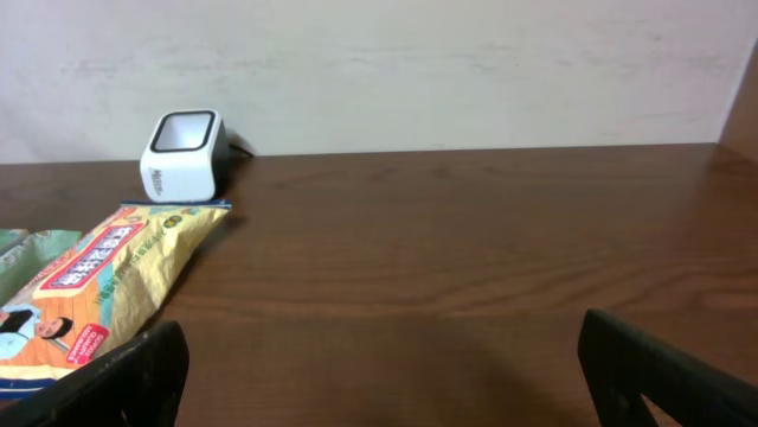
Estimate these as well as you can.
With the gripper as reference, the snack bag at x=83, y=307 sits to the left.
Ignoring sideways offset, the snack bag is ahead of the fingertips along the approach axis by 15.1 centimeters.
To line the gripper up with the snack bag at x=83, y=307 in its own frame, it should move 21.5 centimeters left and 10.9 centimeters down.
